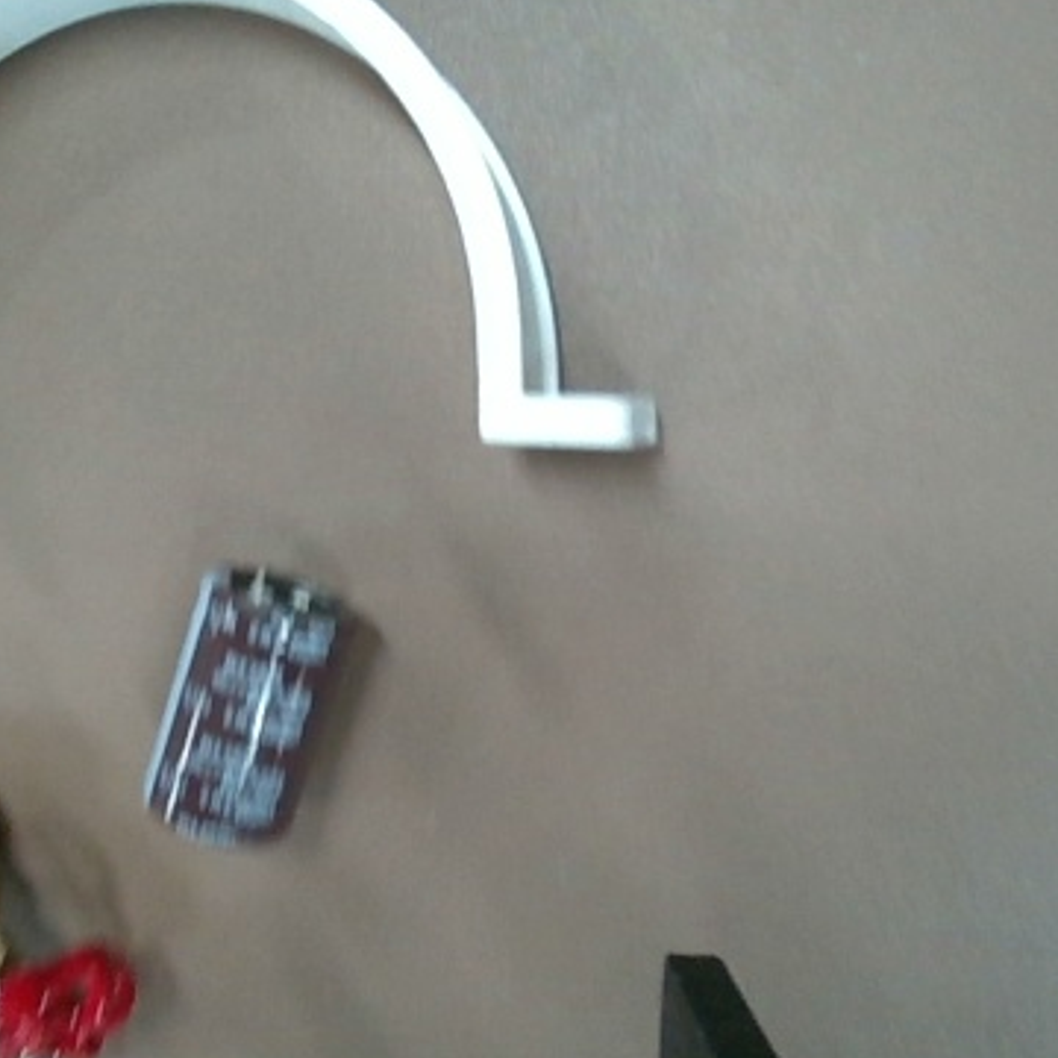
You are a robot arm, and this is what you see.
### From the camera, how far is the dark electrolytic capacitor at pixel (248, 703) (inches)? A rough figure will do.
8 in from the camera.

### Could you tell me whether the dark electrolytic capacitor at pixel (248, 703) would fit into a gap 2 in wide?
Yes

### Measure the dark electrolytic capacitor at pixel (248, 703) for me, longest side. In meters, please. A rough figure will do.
I make the dark electrolytic capacitor at pixel (248, 703) about 0.05 m.

